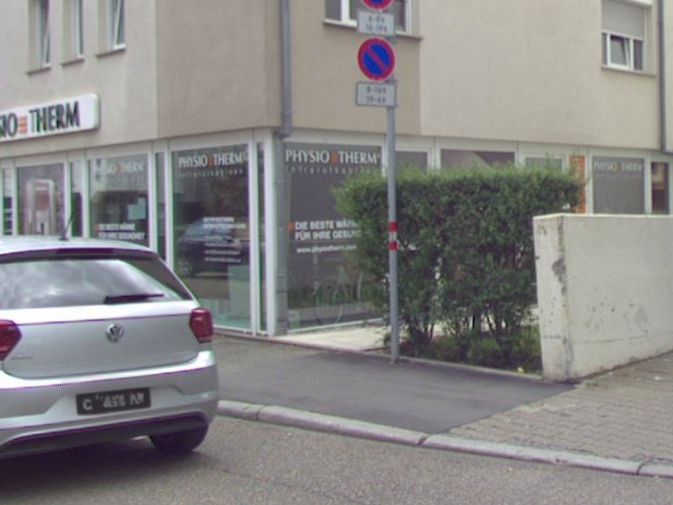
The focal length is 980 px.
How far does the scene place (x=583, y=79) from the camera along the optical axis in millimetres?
16002

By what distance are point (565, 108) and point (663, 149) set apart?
295 cm

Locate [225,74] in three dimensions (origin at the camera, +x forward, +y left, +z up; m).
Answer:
(12.64, 1.38, 2.18)

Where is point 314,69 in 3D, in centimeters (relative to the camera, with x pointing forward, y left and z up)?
(1242, 25, 223)

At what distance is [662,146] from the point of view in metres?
17.4

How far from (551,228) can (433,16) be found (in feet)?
21.0

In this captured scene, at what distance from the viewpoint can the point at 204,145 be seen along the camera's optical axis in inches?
526

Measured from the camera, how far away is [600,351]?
27.1 ft

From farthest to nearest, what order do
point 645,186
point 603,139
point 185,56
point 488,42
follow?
point 645,186
point 603,139
point 488,42
point 185,56

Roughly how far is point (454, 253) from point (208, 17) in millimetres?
5621

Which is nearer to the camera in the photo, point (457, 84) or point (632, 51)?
point (457, 84)

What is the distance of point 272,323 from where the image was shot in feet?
19.1

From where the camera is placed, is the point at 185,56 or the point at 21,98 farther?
the point at 21,98

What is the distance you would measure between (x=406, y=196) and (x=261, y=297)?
3.76 meters

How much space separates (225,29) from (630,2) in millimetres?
8109

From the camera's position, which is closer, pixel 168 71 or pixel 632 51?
pixel 168 71

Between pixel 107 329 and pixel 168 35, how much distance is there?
30.1 feet

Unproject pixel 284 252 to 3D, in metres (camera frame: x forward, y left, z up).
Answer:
(12.28, 0.60, 0.01)

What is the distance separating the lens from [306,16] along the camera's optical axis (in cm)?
1231

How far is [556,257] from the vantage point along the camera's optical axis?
8.10m

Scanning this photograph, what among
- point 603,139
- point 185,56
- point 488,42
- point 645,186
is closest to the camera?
point 185,56

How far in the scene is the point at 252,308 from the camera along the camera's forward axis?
5.76m

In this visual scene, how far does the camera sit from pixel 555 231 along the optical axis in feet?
26.5
